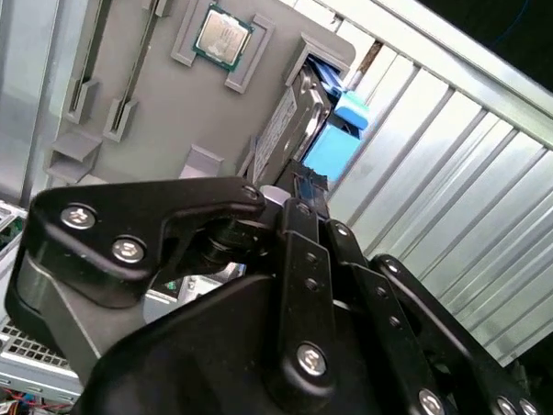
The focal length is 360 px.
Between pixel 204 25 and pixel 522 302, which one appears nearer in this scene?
pixel 204 25

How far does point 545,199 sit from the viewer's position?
15.01 inches

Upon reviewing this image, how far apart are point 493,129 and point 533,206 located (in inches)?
4.22

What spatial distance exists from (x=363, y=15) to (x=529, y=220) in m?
0.284

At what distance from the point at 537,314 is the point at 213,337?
0.541m

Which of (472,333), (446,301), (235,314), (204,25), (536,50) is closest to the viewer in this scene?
(235,314)

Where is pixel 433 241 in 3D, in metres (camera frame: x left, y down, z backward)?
(-0.175, 0.037, -0.407)

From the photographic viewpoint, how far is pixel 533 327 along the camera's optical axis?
0.479 metres

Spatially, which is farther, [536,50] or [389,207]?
[536,50]

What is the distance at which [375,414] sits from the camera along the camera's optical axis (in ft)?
0.230

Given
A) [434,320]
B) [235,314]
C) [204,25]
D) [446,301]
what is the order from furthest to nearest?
[446,301], [204,25], [434,320], [235,314]

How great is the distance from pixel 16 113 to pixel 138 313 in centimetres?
34.9

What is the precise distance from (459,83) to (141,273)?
1.105 feet

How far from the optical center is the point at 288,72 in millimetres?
281

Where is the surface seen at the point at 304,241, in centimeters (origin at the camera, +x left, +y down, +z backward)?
(-0.8, 1.0, -10.3)

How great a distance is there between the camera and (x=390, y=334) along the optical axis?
0.083m

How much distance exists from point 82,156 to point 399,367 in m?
0.308

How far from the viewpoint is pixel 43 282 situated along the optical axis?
0.227 feet

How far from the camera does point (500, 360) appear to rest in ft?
1.677

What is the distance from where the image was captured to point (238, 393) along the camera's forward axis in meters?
0.061

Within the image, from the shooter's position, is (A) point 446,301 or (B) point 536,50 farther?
(B) point 536,50

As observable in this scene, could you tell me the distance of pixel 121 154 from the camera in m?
0.343

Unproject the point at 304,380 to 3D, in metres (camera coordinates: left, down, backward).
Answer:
(-0.005, 0.029, -0.061)
